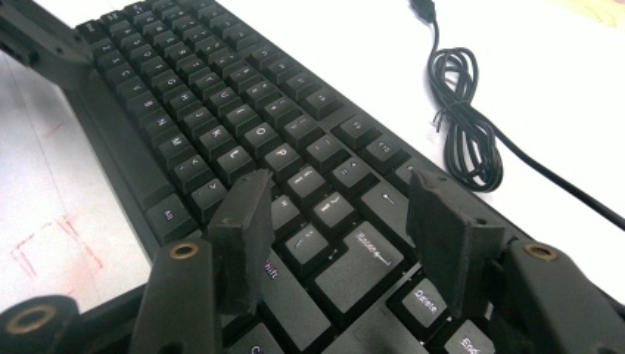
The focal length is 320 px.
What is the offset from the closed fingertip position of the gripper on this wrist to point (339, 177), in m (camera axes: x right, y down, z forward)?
(0.004, -0.006, 0.035)

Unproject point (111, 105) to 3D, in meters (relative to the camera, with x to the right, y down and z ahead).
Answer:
(-0.118, -0.042, 0.188)

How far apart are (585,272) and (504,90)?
124 mm

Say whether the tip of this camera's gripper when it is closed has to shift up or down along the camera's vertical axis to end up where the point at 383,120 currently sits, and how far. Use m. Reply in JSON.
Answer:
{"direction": "up", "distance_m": 0.042}

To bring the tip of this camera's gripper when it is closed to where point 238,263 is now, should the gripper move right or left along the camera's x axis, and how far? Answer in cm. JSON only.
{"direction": "left", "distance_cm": 2.5}

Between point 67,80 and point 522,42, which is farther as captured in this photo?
point 522,42

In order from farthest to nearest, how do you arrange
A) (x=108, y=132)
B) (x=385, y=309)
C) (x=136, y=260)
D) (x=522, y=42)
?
(x=522, y=42), (x=108, y=132), (x=136, y=260), (x=385, y=309)

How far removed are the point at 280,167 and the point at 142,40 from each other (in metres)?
0.15

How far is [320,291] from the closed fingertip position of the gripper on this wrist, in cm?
3.8

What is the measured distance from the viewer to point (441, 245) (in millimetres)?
80

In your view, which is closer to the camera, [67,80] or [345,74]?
[67,80]

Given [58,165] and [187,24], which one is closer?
[58,165]

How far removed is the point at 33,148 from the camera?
0.19 m

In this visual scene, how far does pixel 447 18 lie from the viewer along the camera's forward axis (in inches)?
10.56

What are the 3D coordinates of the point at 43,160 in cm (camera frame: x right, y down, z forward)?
(-15.9, -1.0, 18.8)

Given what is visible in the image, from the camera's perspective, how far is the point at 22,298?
14.1cm

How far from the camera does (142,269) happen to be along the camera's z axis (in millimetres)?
147

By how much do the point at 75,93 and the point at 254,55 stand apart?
11.4cm

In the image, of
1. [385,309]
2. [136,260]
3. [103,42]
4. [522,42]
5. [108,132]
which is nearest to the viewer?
[385,309]

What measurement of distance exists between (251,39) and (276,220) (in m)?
0.14

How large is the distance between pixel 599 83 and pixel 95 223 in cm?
32.5

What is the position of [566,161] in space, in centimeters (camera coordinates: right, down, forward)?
(14.3, -0.8, 17.8)

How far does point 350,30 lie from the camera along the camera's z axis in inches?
10.17

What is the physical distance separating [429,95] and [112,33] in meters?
0.23

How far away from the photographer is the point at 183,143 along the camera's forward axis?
0.542 feet

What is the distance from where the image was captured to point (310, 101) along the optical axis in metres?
0.18

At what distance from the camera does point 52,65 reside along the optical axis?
15.8cm
